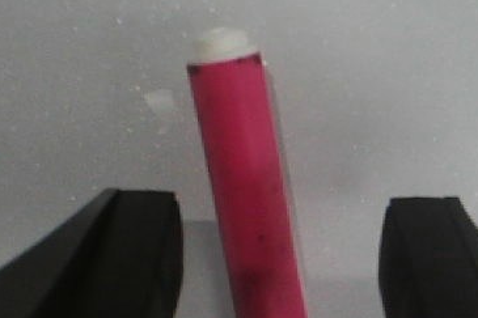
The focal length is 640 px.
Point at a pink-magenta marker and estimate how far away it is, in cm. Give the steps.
Position in the image: (227, 72)
Edges: (222, 241), (289, 228)
Size in the image = sqrt((289 - 222)**2 + (241 - 228)**2) = 68 px
True size ~ 1.4 cm
Depth = focal length * true size / size in the image = 640 * 1.4 / 68 = 13.2 cm
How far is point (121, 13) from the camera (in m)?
0.143
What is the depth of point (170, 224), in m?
0.105
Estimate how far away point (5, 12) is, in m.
0.143
